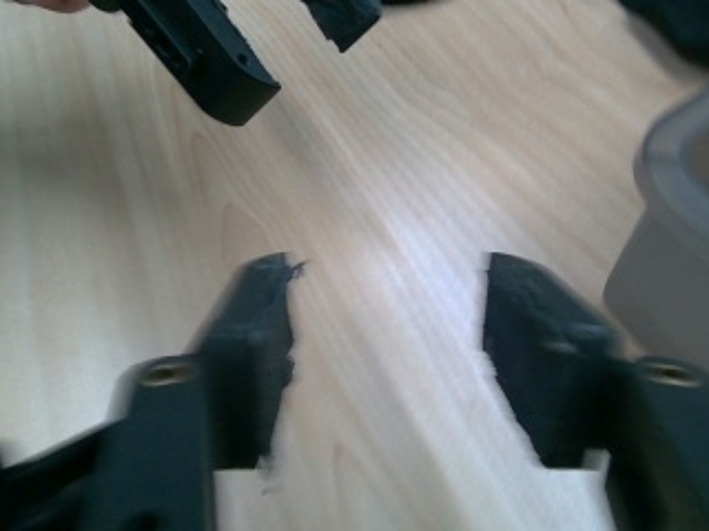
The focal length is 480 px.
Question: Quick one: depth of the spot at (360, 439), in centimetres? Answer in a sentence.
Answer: The distance between the lens and the spot at (360, 439) is 17.5 centimetres.

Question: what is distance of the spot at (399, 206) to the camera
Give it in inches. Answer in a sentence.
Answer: The camera sees the spot at (399, 206) at a depth of 8.8 inches.

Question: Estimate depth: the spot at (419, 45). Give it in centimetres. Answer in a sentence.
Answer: In this image, the depth of the spot at (419, 45) is roughly 27.9 centimetres.

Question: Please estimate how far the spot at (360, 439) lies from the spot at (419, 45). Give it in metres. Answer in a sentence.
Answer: The estimated distance from the spot at (419, 45) to the spot at (360, 439) is 0.220 metres.

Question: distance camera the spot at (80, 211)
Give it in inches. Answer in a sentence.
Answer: From the lens, the spot at (80, 211) is about 10.1 inches away.

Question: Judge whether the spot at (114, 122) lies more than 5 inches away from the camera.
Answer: Yes

